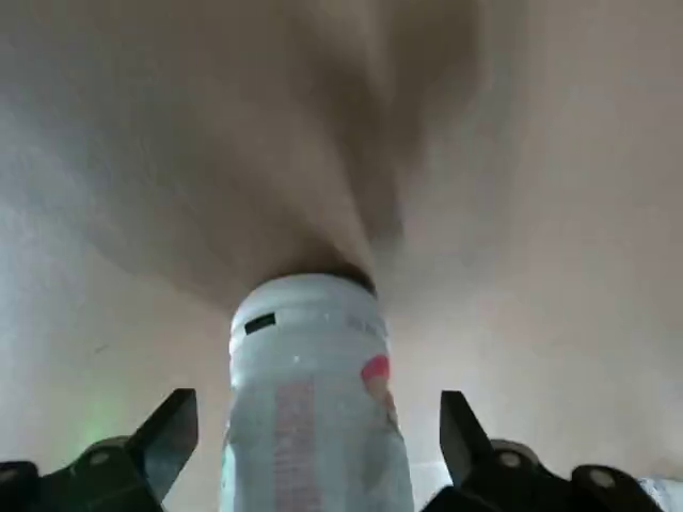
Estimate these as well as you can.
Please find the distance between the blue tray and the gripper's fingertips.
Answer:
The camera can't see the blue tray from here.
